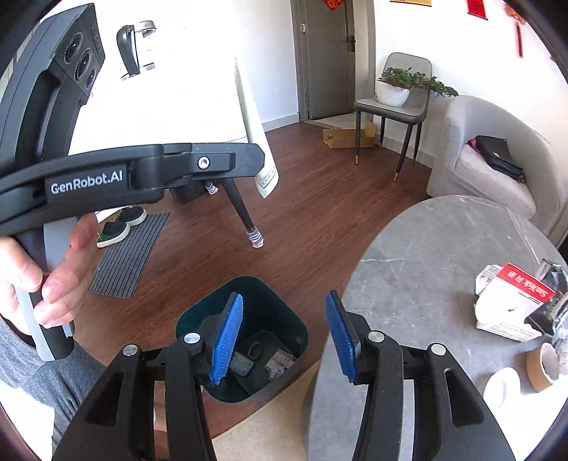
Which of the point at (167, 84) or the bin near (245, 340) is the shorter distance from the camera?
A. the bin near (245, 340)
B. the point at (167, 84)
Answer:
B. the point at (167, 84)
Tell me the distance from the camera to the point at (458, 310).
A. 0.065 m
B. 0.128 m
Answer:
B. 0.128 m
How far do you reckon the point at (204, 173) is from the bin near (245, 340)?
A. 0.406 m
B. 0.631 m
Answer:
B. 0.631 m
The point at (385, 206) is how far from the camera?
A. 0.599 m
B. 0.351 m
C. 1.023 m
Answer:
C. 1.023 m
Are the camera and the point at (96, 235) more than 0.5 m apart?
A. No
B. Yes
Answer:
B. Yes
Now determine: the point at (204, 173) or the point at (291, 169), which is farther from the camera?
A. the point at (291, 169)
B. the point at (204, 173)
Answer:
A. the point at (291, 169)
